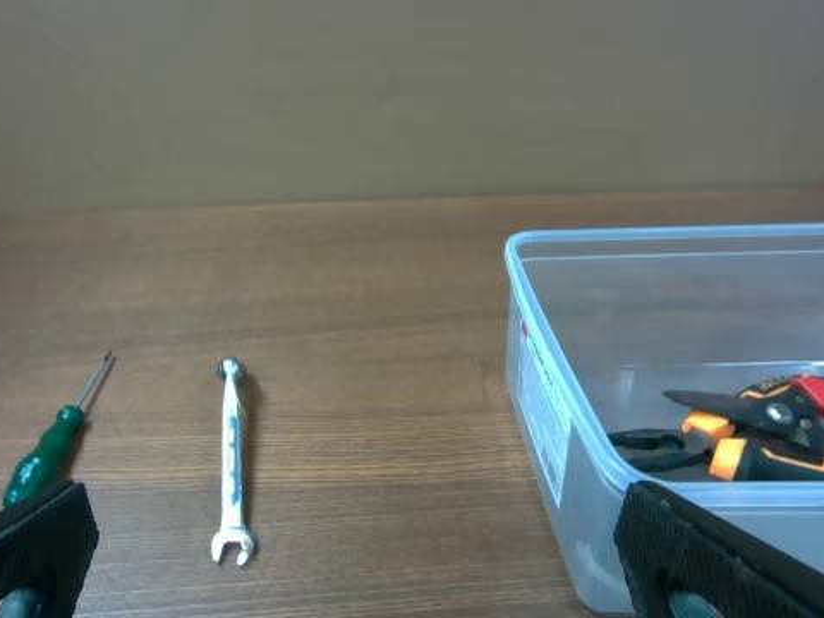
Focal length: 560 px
Prompt: If this photo were rotated 90 degrees counterclockwise, would the green-handled screwdriver near [36, 472] end up nearer the bottom or top?
Response: Bottom

Prompt: Suppose a calibration error shifted a marker from the pliers near [773, 435] to the green-handled screwdriver near [36, 472]. In which direction is the shift, left or right?
Response: Left

Prompt: From which side should air be blown at the wrench near [234, 533] to move it toward the photo's middle, right or left?
Response: Left

Prompt: If the image were rotated 90 degrees clockwise, would the pliers near [773, 435] be above or below the wrench near [234, 533]?
Response: Below

Prompt: If you spun the picture half a turn, which of the pliers near [773, 435] or the wrench near [234, 533] would sit lower in the frame?
Response: The pliers

